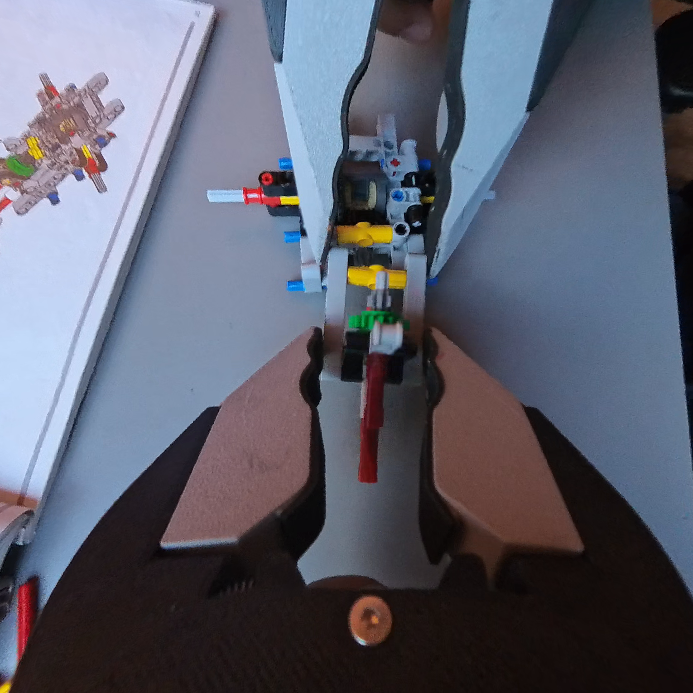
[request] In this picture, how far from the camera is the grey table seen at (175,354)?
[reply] About 17.3 cm.
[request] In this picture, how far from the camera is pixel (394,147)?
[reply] About 17.7 cm.
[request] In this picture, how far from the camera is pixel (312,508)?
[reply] About 7.1 cm.
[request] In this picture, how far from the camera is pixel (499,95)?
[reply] About 12.1 cm.
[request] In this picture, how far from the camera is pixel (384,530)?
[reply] About 15.4 cm.
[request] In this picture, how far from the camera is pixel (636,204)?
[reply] About 19.6 cm.
